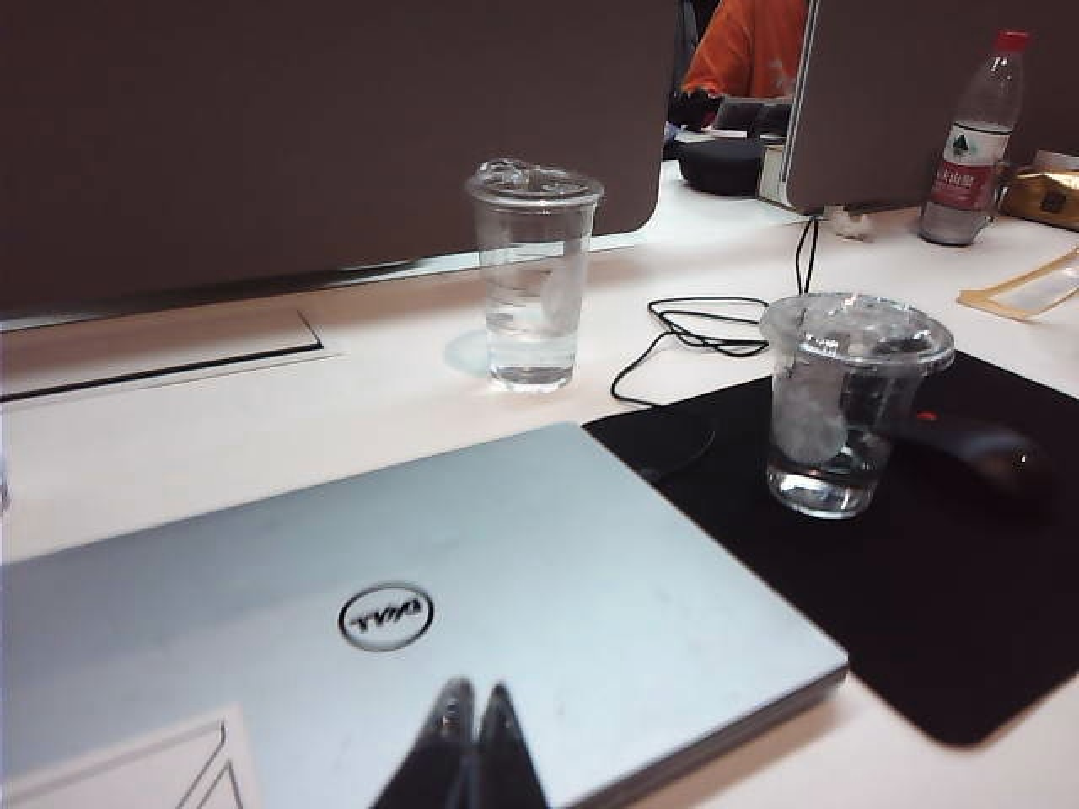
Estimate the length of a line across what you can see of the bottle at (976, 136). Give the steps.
Actual span ≈ 6.2 cm
Endpoints: (952, 128), (1006, 146)
Apparent span = √((1006 − 952)² + (146 − 128)²) = 57 px
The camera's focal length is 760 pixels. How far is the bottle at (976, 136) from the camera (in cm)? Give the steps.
Depth = focal length × actual span / apparent span = 760 × 6.2 / 57 = 82.7 cm
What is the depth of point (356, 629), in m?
0.326
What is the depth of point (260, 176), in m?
0.650
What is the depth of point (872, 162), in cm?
100.1
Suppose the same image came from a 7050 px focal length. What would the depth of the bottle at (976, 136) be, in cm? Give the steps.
Depth = focal length × actual span / apparent span = 7050 × 6.2 / 57 = 766.8 cm
